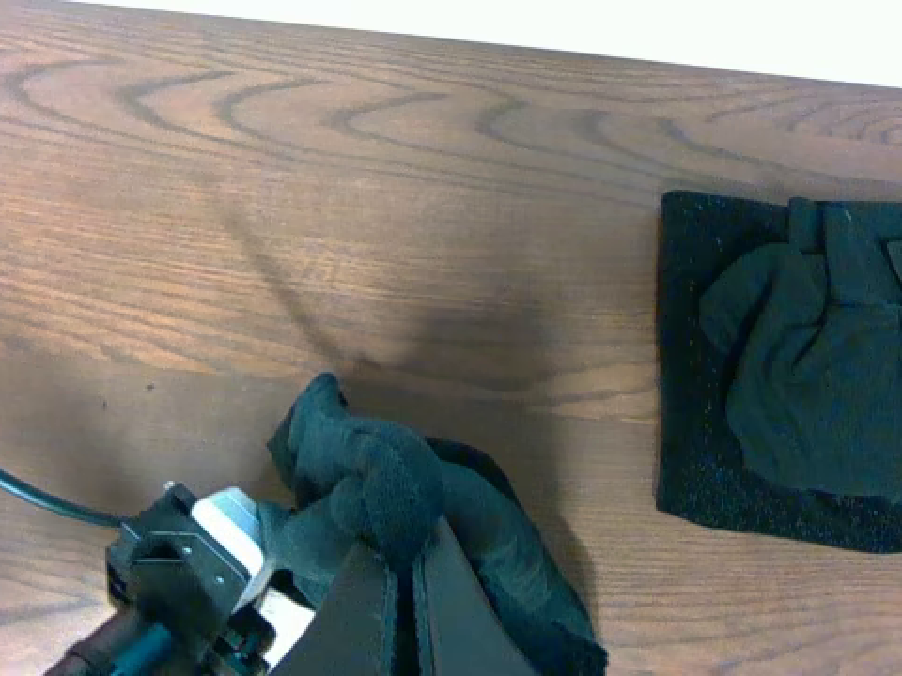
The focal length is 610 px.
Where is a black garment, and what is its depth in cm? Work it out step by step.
Location: (865, 308)
Edges: (856, 203), (856, 494)
Span in pixels = 494 - 203 = 291 px
Actual span ≈ 21.5 cm
Distance from the camera = focal length · actual span / span in pixels = 610 · 21.5 / 291 = 45.1 cm
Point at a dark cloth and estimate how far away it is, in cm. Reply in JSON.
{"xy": [384, 506], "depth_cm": 8.4}
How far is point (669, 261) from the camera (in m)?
0.490
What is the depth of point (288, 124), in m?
0.558
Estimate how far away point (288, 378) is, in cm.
49.5
